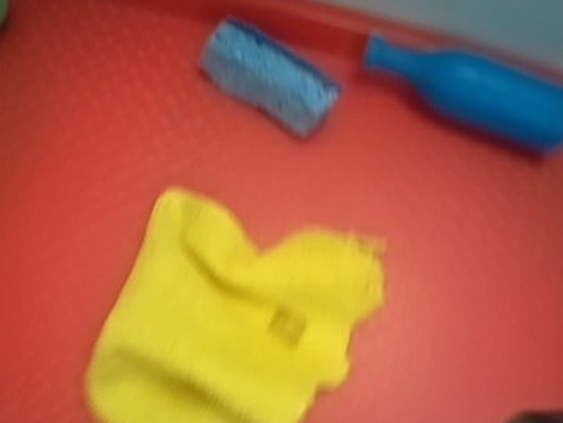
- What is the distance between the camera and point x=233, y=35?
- 27.2 centimeters.
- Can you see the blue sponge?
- Yes.
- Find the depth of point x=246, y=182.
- 26.1 centimeters.
